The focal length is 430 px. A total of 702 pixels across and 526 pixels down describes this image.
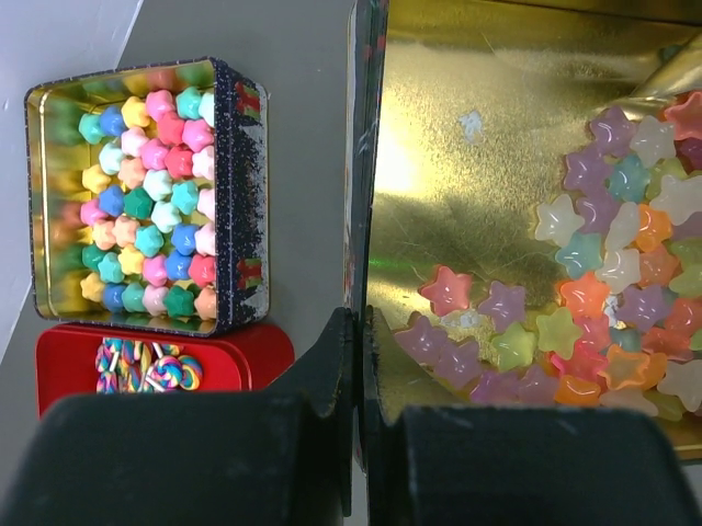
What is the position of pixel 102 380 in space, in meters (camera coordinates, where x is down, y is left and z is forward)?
(0.096, 0.207, 0.346)

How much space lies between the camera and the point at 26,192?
35.1cm

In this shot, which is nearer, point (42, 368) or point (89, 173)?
point (42, 368)

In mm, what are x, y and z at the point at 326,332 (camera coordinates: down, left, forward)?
(19, 8, 119)

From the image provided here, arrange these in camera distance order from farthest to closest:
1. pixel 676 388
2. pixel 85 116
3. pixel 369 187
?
1. pixel 85 116
2. pixel 676 388
3. pixel 369 187

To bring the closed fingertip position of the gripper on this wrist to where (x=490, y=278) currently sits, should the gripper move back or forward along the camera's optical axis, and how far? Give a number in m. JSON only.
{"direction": "forward", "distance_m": 0.052}

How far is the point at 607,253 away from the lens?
201 millimetres

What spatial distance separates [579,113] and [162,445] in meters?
0.224

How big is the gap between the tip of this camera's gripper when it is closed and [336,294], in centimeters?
13.9

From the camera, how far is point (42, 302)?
318 millimetres

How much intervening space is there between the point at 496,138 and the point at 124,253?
27.9cm

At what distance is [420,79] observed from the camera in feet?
0.658

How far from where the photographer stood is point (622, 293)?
20.0cm

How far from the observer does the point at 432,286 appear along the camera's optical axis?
0.200 metres

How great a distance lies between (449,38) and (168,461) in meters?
0.216

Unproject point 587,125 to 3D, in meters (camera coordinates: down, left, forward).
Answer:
(-0.066, -0.110, 0.202)

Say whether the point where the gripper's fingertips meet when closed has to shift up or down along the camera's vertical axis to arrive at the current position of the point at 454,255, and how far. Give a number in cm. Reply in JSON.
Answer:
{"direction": "up", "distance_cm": 2.3}

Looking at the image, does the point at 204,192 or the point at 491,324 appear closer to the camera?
the point at 491,324

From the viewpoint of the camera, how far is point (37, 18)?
289 mm

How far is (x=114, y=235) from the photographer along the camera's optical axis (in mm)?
328

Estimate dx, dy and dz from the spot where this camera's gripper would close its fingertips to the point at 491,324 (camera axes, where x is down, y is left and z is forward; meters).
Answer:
(0.010, -0.062, 0.051)

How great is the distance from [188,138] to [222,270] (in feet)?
0.359

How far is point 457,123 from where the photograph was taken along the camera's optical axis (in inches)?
7.91

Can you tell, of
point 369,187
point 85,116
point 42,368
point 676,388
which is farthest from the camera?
point 85,116

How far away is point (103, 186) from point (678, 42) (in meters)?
0.383

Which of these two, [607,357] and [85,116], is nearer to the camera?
[607,357]

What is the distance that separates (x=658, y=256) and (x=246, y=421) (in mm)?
224
